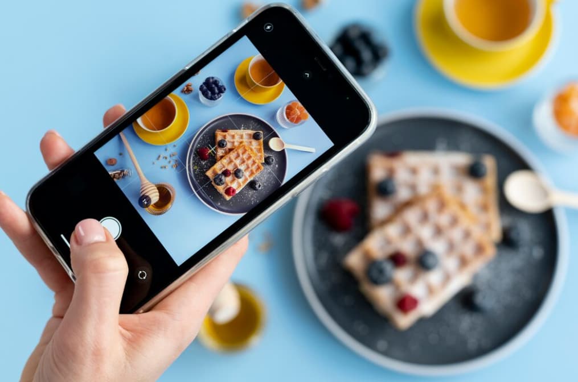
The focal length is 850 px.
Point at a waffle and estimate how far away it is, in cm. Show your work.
Position in the image: (412, 240)
Endpoints: (368, 298), (472, 218)
Apparent span = sqrt((472 - 368)^2 + (298 - 218)^2) = 131 px
Actual span: about 12.6 cm
Distance = focal length * actual span / apparent span = 850 * 12.6 / 131 = 81.8 cm
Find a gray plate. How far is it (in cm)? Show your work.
Position in the image: (455, 319)
Endpoints: (300, 202), (545, 310)
Apparent span = sqrt((545 - 300)^2 + (310 - 202)^2) = 268 px
Actual span: about 25.7 cm
Distance = focal length * actual span / apparent span = 850 * 25.7 / 268 = 81.5 cm
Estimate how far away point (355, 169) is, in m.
0.827
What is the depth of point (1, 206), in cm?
66.4
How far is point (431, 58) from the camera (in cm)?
84.3
